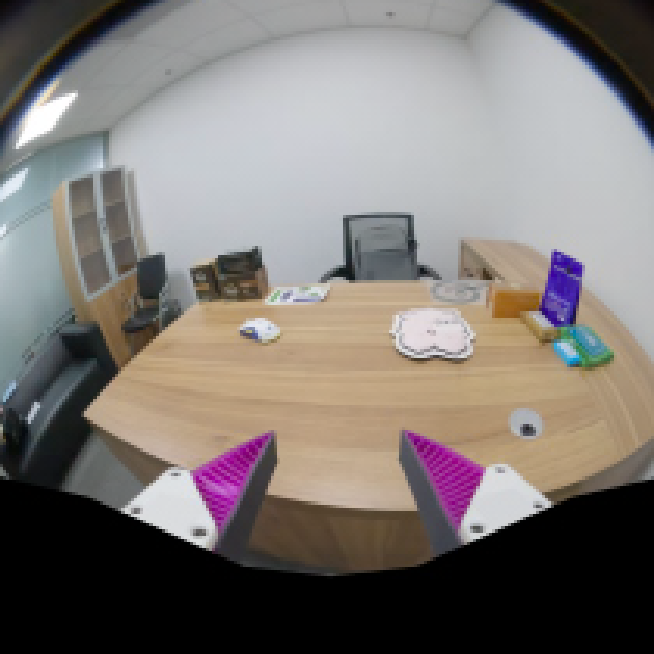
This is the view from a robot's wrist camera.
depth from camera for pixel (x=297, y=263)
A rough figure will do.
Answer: Approx. 1564 mm.
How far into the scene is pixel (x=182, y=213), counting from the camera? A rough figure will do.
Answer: Approx. 1542 mm.
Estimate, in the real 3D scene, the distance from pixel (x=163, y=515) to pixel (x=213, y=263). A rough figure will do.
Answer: Approx. 938 mm.
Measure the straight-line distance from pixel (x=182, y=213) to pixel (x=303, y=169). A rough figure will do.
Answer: Approx. 897 mm.
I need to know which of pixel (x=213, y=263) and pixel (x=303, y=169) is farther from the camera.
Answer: Pixel (x=303, y=169).
